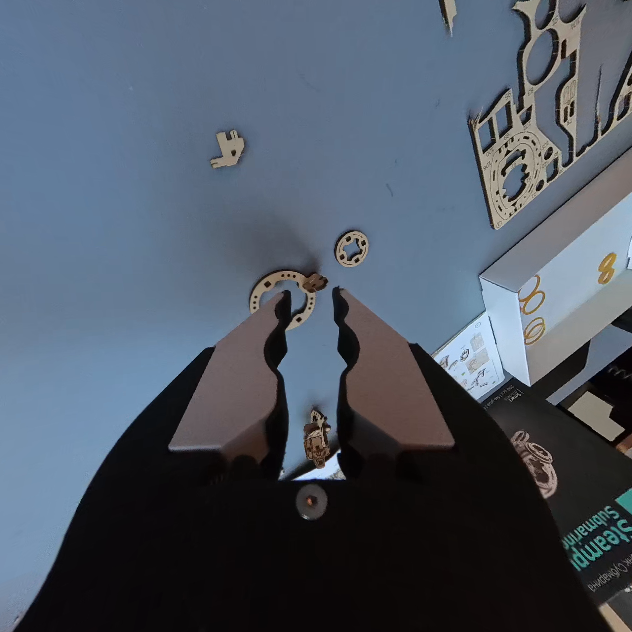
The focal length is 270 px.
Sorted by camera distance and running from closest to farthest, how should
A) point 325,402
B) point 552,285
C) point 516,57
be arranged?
point 516,57 → point 325,402 → point 552,285

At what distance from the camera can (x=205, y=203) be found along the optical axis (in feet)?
0.40

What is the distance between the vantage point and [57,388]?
0.456 feet

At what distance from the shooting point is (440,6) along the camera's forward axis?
118 millimetres

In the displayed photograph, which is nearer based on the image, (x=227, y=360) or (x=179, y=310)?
(x=227, y=360)

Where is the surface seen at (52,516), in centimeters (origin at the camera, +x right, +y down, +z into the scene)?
(-17.7, 13.5, 17.9)

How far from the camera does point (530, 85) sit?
15.0cm

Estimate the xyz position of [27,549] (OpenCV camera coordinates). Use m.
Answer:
(-0.201, 0.163, 0.185)

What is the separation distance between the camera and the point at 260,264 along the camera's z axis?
0.482 ft

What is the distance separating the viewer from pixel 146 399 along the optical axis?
162 mm

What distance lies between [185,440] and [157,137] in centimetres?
11.3

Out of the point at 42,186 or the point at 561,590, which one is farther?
the point at 42,186

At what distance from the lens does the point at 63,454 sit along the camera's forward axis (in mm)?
159

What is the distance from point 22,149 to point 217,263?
2.96 inches

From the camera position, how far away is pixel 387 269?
182 millimetres

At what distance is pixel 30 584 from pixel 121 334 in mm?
238

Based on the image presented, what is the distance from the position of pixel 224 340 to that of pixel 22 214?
0.09 meters

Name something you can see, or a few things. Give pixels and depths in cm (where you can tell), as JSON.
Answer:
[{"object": "ring", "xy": [309, 301]}, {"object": "table", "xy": [119, 239], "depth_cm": 11.7}, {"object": "bracket", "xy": [228, 150], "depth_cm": 11.4}, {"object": "small disc", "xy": [351, 248], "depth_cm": 16.4}, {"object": "cut sheet", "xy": [514, 177], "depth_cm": 18.3}]
